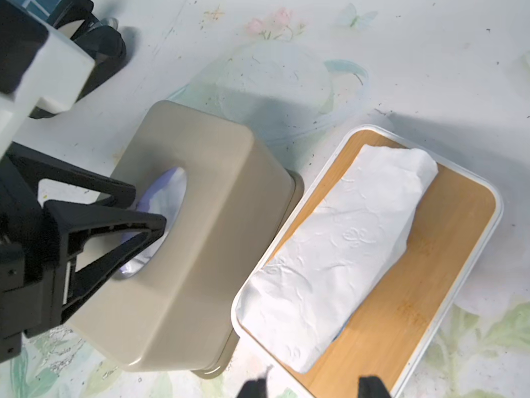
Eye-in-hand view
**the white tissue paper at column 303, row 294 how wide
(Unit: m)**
0.055

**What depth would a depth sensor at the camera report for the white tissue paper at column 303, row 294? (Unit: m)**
0.181

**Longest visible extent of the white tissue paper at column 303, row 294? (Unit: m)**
0.137

